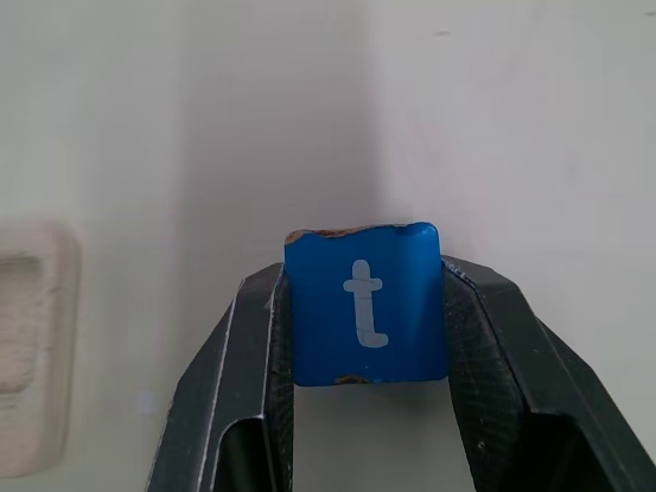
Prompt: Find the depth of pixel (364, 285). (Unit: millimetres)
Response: 91 mm

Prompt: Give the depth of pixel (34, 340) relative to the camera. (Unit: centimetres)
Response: 10.5 cm

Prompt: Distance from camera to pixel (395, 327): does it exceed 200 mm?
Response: no

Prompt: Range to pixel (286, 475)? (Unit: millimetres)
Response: 69 mm

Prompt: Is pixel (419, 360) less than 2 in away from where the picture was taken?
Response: no

